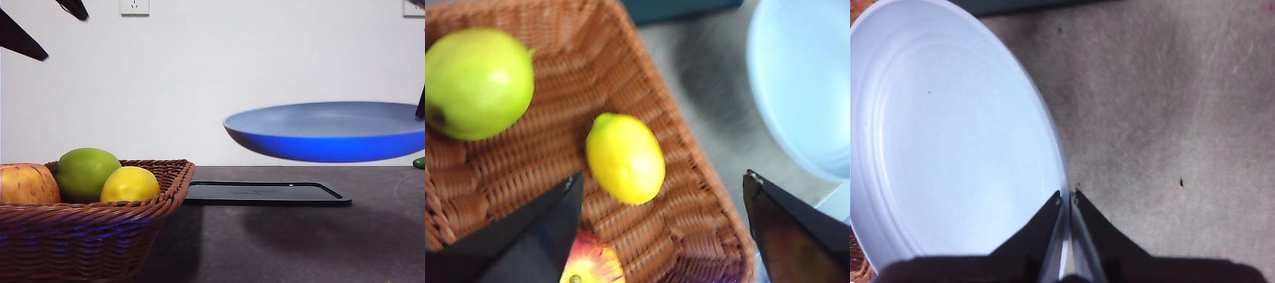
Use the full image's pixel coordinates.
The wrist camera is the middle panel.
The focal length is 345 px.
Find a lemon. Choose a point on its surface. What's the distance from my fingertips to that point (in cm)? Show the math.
Where the fingertips would meet: pixel (664, 182), depth ≈ 13.3 cm
Lemon: pixel (626, 159), depth ≈ 26.3 cm
Ahead = object depth - fingertip depth = 26.3 - 13.3 = 13.0 cm
Right of the fingertips ≈ -2.9 cm
Down from the fingertips ≈ 0.9 cm
Straight-line distance = √(ahead² + right² + down²) = √(13.0² + (-2.9)² + 0.9²) = 13.3 cm
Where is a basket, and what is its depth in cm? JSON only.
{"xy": [697, 182], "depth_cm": 29.7}
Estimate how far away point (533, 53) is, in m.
0.319
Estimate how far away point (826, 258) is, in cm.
7.8
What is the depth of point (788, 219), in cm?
9.5
